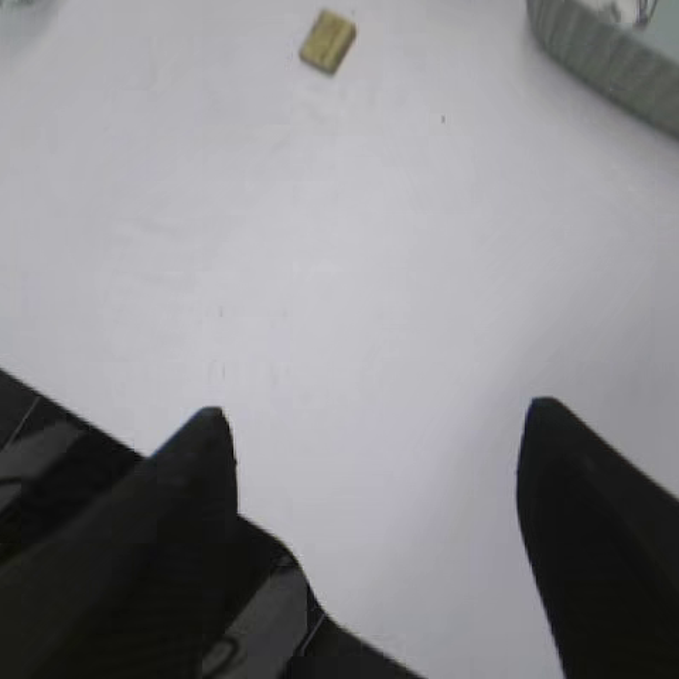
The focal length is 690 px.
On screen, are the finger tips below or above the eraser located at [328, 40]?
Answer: below
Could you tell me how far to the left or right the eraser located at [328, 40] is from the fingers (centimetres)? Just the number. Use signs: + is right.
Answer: -2.2
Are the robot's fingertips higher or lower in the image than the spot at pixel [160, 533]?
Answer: higher
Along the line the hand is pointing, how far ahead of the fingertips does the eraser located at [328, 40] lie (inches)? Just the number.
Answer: 12.9
